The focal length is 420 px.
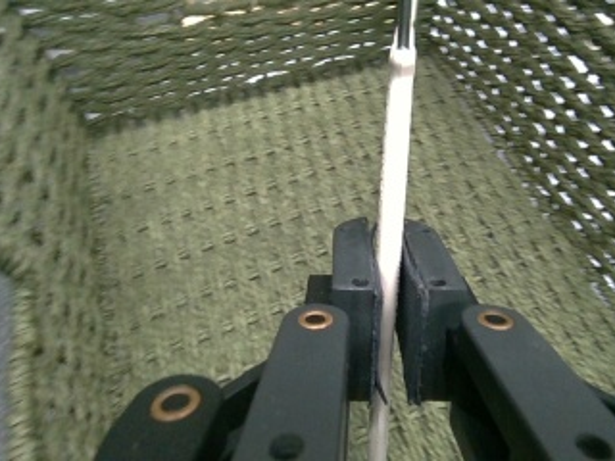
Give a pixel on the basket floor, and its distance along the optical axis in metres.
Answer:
[170, 193], 0.255 metres

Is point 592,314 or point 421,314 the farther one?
point 592,314

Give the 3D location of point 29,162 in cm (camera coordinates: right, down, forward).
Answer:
(-11.7, -2.9, 18.5)

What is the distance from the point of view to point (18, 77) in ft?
0.648

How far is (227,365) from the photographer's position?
0.669 ft

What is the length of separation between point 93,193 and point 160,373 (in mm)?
119

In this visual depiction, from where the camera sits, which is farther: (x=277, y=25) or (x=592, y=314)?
(x=277, y=25)

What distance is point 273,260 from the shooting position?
23.1 cm

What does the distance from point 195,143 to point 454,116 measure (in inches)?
6.80

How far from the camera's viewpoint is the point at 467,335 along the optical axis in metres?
0.067

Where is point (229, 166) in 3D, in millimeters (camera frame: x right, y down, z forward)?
(-48, -40, 263)

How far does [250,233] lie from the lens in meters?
0.239

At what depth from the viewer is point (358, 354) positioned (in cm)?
8.0

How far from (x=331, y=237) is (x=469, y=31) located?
0.527 feet

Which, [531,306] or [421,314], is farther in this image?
[531,306]

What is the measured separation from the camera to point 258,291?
222 millimetres

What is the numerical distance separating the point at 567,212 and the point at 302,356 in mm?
219

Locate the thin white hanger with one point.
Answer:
(396, 125)

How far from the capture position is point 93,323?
0.201 metres
